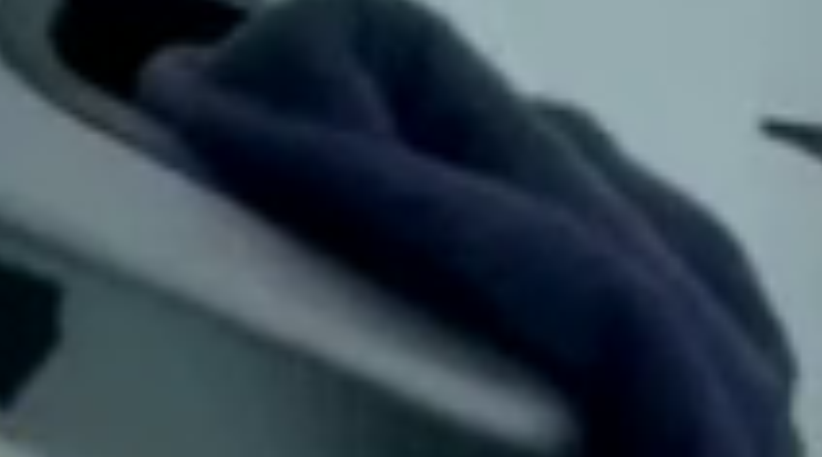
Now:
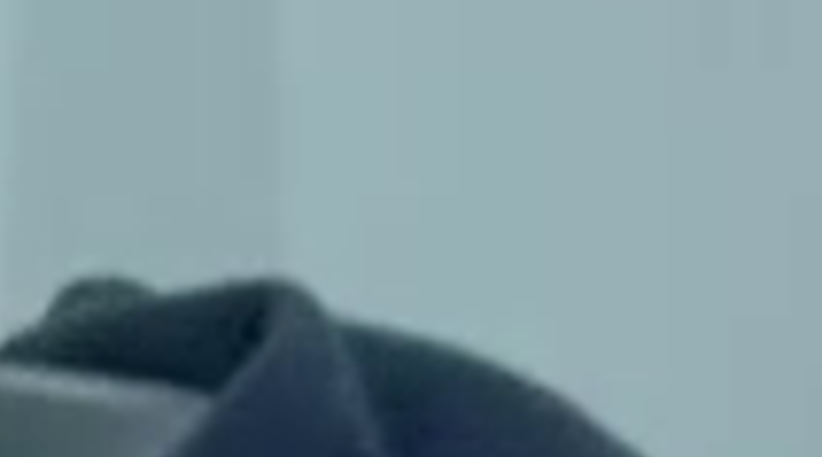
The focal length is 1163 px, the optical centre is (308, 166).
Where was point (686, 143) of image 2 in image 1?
out of view
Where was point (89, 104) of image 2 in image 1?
out of view
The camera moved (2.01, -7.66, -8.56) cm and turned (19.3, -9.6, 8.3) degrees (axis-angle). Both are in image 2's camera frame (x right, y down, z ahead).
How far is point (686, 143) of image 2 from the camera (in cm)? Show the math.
Match in image 1: out of view, so can't triangulate
Depth by eye ≈ 43.6 cm
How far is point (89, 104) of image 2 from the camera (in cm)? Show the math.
Match in image 1: out of view, so can't triangulate
Depth by eye ≈ 77.2 cm
